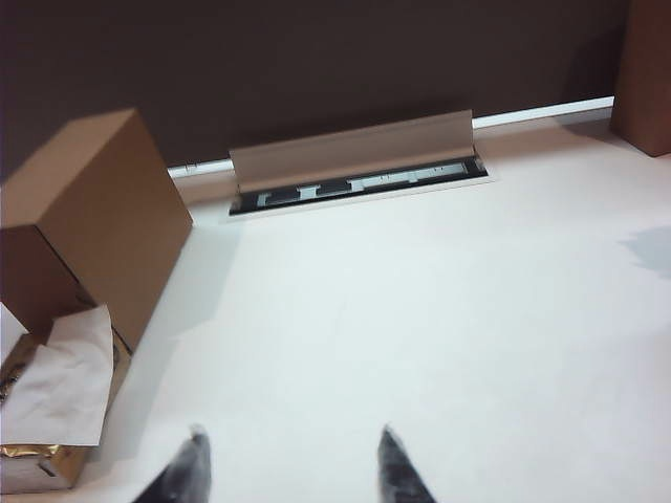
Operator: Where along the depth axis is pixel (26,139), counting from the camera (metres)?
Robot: 0.756 metres.
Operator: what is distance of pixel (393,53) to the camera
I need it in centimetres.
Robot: 67.7 centimetres.
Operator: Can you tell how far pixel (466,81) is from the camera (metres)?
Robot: 0.704 metres.
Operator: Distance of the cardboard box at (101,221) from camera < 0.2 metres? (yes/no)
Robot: No.
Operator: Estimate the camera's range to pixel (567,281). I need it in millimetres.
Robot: 486 millimetres.
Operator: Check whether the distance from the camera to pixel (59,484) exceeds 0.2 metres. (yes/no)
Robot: Yes.
